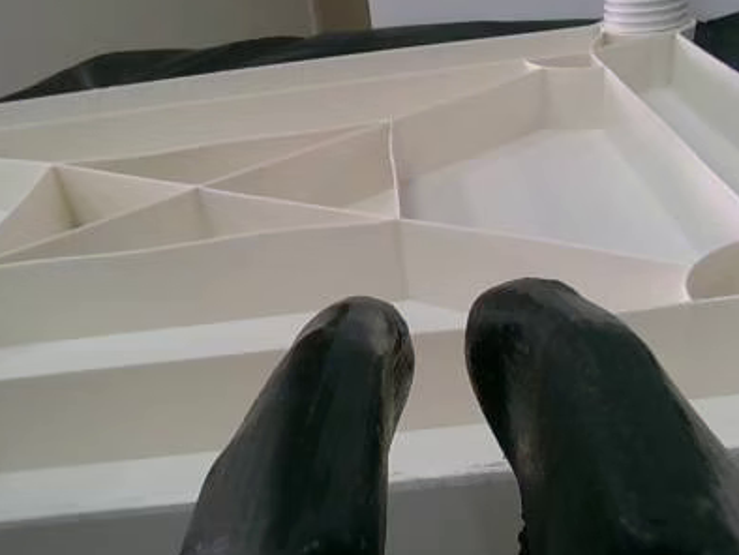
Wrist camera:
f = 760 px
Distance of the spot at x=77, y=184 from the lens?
33.1 cm.
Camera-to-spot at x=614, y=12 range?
40.6 cm.
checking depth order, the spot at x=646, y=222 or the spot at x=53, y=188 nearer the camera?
The spot at x=646, y=222.
